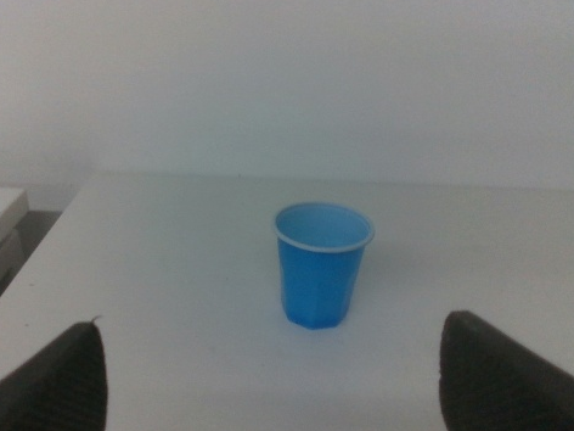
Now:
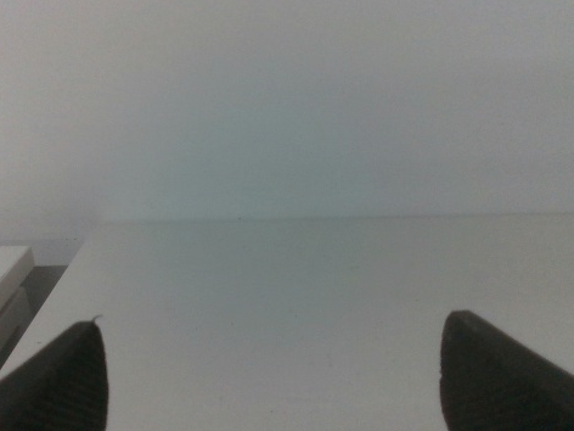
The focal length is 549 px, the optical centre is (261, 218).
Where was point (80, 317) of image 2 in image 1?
[74, 264]
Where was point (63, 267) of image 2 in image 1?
[58, 213]
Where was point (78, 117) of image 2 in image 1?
[81, 60]
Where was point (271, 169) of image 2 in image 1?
[276, 130]
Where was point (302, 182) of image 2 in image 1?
[306, 145]
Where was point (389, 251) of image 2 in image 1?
[388, 222]
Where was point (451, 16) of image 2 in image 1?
out of view
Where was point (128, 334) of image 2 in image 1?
[121, 285]
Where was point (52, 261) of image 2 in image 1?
[47, 206]
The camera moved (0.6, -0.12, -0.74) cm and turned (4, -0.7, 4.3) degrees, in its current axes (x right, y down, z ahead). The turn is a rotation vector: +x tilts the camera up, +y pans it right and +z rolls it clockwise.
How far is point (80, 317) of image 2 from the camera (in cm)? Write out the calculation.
In image 1: (74, 264)
Lens distortion: small
With the camera's turn undone = (74, 264) rotated by (-4, 0.7, -4.3) degrees = (85, 316)
Disparity in x = 85 − 80 = 5 px, too small to triangulate
Estimated depth ≈ 47.9 cm
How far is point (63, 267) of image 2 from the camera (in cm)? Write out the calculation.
In image 1: (58, 213)
Lens distortion: small
With the camera's turn undone = (58, 213) rotated by (-4, 0.7, -4.3) degrees = (67, 266)
Disparity in x = 67 − 63 = 4 px, too small to triangulate
Estimated depth ≈ 67.9 cm
